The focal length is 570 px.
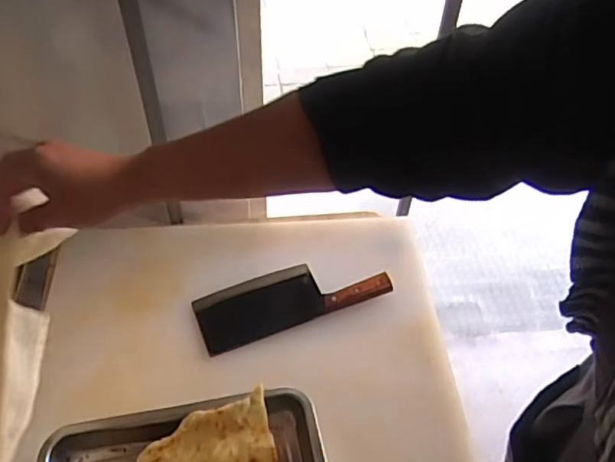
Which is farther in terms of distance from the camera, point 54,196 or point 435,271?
point 435,271

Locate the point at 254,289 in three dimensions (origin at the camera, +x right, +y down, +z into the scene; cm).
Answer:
(-8.5, 9.3, 90.2)

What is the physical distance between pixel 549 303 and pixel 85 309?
1706mm

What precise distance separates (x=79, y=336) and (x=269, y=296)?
0.932 feet

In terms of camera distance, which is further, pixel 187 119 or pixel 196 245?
pixel 187 119

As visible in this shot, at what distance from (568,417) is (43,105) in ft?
2.585

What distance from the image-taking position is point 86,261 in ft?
2.830

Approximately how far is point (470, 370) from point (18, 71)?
1.447m

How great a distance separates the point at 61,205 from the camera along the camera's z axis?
50.7 centimetres

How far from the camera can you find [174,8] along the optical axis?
726 millimetres

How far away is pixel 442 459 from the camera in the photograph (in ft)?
2.588

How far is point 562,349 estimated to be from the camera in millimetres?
1813

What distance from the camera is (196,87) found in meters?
1.282

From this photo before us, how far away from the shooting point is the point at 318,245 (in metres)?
0.948

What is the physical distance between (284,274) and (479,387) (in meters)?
1.050

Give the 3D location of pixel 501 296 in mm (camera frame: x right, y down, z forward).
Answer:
(669, 226, 1957)

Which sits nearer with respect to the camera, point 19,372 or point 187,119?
point 19,372

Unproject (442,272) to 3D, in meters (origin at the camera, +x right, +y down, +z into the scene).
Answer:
(0.455, 0.141, 1.912)

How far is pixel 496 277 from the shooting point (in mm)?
1930

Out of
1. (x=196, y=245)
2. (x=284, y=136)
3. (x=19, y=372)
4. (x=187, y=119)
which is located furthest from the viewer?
(x=187, y=119)

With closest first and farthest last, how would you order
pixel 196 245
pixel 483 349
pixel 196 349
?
pixel 196 349, pixel 196 245, pixel 483 349

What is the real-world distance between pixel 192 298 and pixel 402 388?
346 millimetres

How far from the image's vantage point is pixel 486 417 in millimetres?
1685
